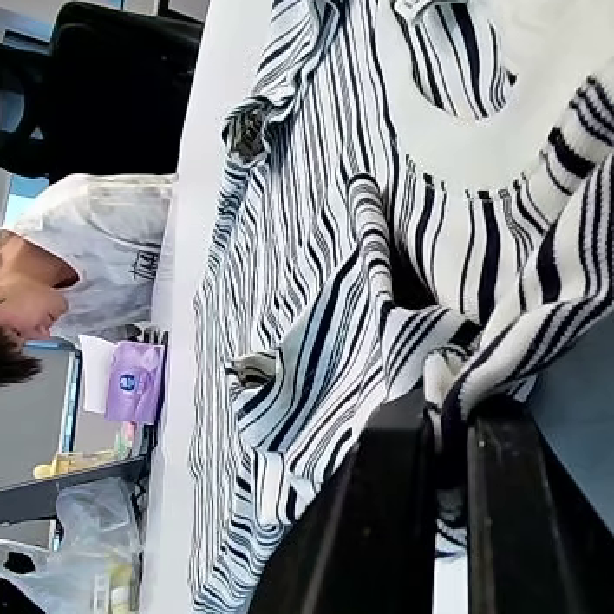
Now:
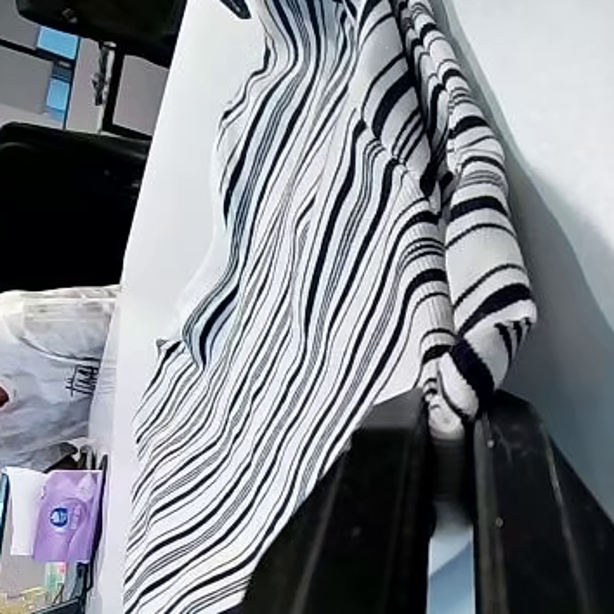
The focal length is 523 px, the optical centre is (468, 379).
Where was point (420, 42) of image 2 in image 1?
out of view
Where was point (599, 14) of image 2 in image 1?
out of view
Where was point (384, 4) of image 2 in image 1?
out of view
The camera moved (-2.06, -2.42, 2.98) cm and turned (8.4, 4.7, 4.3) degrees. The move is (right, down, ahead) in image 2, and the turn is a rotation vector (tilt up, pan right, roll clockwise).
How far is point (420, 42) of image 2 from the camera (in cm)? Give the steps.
Same point in image 1: out of view, so can't triangulate
Depth by eye ≈ 14.7 cm
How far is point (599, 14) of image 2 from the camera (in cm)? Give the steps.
Same point in image 1: out of view, so can't triangulate
Depth by eye ≈ 10.8 cm
